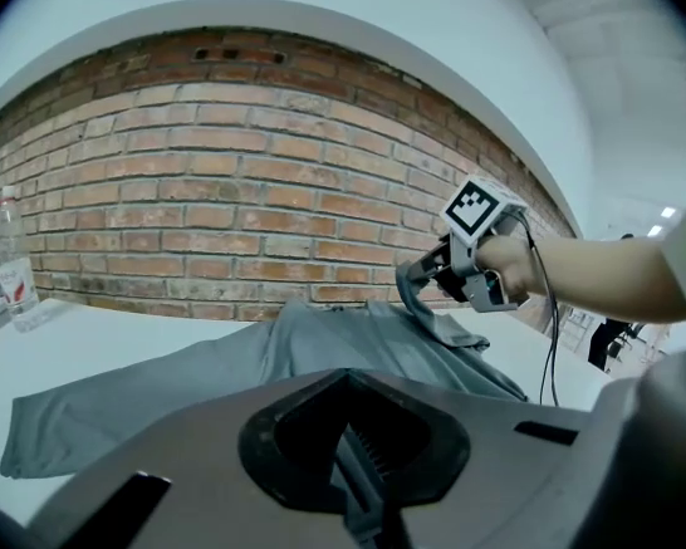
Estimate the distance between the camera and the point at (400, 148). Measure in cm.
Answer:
45.6 cm
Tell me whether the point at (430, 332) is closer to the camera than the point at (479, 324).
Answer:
Yes
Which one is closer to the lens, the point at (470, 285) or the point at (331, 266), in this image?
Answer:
The point at (470, 285)
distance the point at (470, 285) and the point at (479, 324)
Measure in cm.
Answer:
41.4 cm
